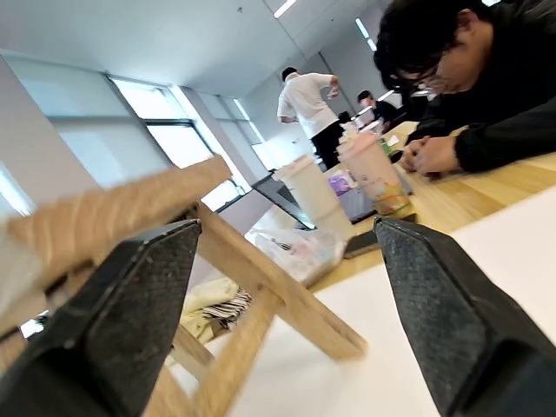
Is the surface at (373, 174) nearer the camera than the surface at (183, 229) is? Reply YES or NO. NO.
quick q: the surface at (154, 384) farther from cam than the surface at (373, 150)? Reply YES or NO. NO.
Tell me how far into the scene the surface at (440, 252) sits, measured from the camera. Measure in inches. 2.5 in.
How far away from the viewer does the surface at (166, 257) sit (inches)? 2.9 in.
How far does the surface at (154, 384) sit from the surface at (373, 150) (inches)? 21.0 in.
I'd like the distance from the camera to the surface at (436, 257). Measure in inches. 2.5 in.
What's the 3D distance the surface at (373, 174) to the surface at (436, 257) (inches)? 19.3 in.
